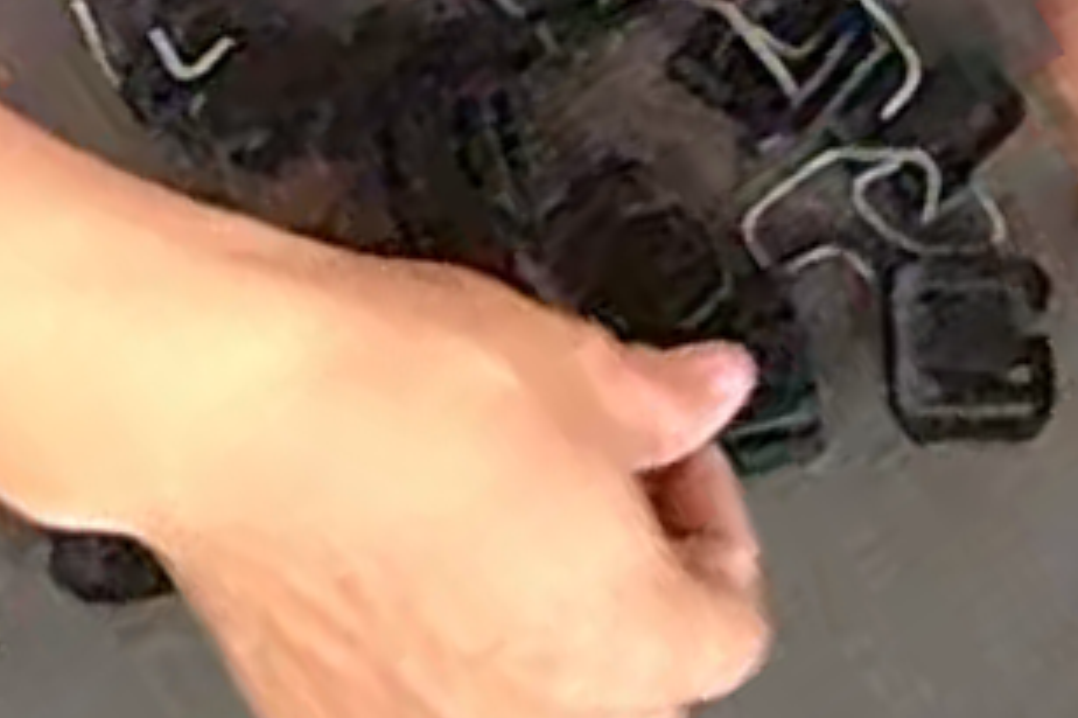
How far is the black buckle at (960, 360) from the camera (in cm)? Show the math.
Edges: (970, 252), (970, 445)
Actual size ≈ 3.5 cm
Size in pixels = 445 − 252 = 193 px
Focal length ≈ 2240 px
Depth = focal length × actual size ÷ size in pixels = 2240 × 3.5 ÷ 193 = 40.6 cm
